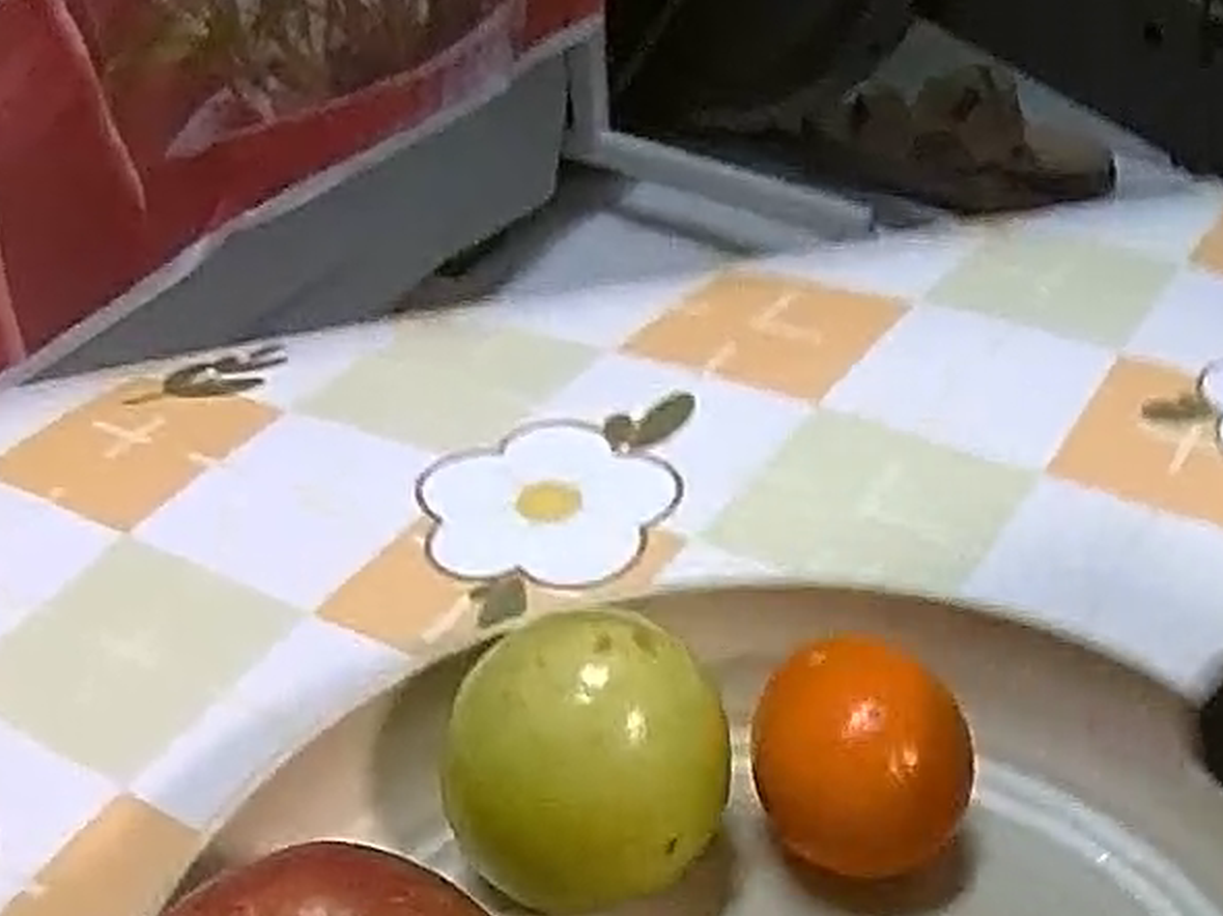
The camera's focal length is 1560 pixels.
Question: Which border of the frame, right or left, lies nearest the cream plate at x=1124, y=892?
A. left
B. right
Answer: B

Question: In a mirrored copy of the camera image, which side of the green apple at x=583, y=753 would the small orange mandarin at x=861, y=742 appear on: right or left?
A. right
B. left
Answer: B

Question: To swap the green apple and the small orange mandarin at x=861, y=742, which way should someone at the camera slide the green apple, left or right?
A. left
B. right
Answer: B

